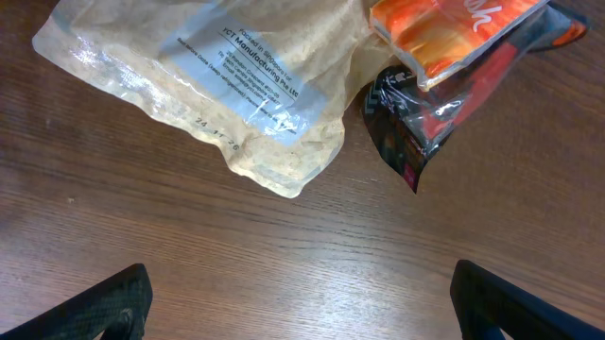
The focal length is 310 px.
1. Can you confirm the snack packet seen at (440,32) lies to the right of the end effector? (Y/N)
Y
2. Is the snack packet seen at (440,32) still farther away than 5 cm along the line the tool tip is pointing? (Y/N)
Y
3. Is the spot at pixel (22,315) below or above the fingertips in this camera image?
below
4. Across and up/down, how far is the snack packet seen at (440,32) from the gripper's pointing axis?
right 6.2 cm and up 6.8 cm
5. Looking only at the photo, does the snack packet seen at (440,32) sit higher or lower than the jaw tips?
higher
